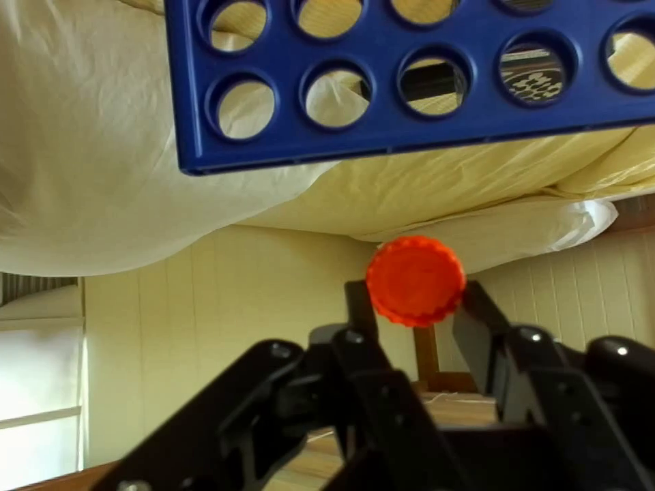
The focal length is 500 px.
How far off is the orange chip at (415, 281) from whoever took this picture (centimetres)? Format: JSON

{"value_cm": 15.7}

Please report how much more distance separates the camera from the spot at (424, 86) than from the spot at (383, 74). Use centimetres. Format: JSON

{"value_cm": 49.1}

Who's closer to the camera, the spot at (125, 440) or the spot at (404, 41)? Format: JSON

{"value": "spot at (404, 41)"}

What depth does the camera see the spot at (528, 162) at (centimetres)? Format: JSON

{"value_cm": 108.8}

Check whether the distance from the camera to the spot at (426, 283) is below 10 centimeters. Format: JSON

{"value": false}

